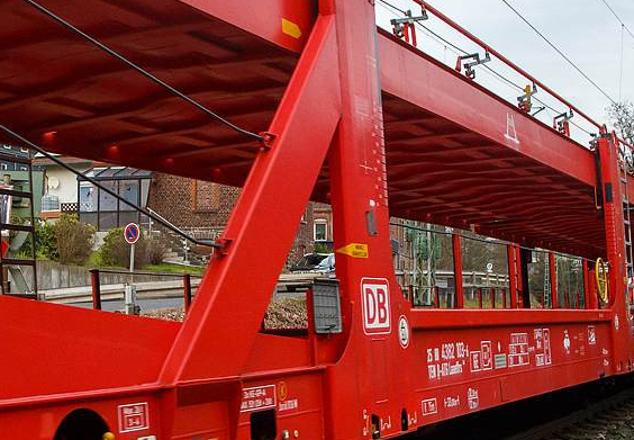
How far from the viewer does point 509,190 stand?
43.5ft

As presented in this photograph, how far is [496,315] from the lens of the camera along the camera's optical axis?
9.19 meters

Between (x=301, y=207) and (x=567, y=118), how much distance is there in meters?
7.04

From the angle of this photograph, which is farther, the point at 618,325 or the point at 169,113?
the point at 618,325

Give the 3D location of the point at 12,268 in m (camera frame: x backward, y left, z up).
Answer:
(-5.12, 1.55, -0.25)

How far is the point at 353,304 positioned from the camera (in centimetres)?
661

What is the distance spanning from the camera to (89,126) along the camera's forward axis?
7.79 metres

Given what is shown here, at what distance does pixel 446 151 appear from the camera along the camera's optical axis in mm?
10103

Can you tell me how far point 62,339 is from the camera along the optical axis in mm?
4262

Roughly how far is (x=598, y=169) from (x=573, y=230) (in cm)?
479

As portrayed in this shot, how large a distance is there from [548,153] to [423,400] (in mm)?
4649

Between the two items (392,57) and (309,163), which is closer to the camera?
(309,163)

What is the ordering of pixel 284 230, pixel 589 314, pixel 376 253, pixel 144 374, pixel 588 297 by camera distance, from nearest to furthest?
pixel 144 374, pixel 284 230, pixel 376 253, pixel 589 314, pixel 588 297

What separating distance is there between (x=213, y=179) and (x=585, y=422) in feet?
20.9

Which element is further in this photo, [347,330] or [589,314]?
[589,314]

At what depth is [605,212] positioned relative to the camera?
1365 cm

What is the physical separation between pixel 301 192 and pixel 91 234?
3081 cm

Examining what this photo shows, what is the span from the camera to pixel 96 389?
4437 mm

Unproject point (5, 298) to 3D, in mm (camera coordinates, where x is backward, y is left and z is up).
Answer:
(-3915, 1215, -308)

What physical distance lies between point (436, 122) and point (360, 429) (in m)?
3.04

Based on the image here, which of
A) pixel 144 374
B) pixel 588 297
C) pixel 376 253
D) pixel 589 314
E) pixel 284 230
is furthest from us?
pixel 588 297

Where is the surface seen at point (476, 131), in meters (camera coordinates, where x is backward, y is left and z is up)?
(-9.21, -1.32, 0.75)

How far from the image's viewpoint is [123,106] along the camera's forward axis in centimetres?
727
